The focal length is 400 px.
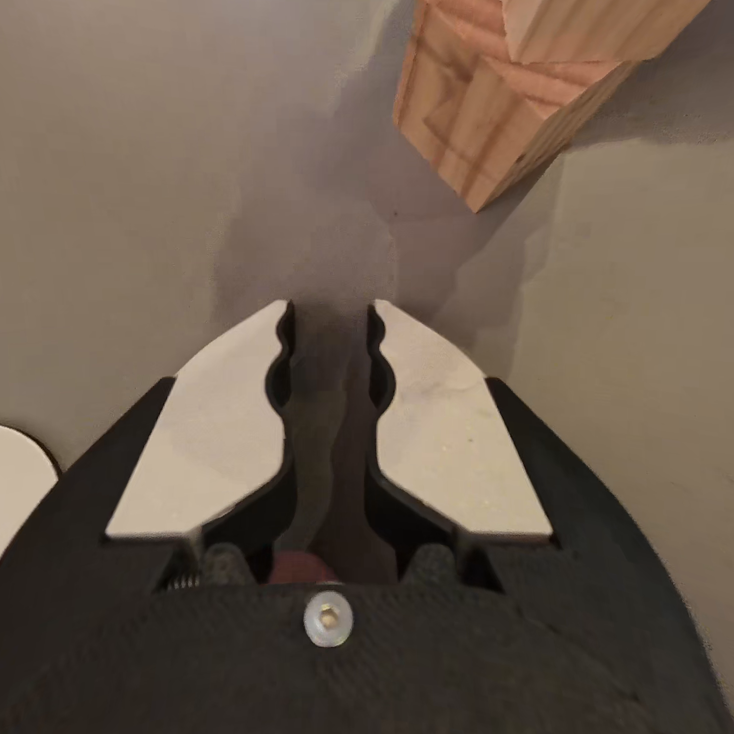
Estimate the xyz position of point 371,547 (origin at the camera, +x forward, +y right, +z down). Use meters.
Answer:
(0.139, 0.000, 0.058)

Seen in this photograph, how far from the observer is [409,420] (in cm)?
8.4

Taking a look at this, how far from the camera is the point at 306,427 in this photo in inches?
5.54

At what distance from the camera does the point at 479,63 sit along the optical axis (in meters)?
0.107

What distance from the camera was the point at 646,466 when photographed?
0.150 m

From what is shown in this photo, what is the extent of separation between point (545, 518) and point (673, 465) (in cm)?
11.2

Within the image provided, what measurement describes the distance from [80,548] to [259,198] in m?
0.129

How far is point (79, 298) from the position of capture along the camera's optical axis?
0.449 ft

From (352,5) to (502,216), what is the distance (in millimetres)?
112

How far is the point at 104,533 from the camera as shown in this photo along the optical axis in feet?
0.198

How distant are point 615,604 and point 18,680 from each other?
0.075 meters

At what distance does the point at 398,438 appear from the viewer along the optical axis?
3.15 inches

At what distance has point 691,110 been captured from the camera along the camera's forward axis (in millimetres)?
167

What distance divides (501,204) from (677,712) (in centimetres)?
14.7

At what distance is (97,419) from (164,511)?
9.3cm

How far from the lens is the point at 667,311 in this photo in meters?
0.157

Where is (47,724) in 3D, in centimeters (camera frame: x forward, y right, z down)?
(4.1, -3.3, 3.6)

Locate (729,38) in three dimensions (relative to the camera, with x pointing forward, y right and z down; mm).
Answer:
(173, 149, -138)
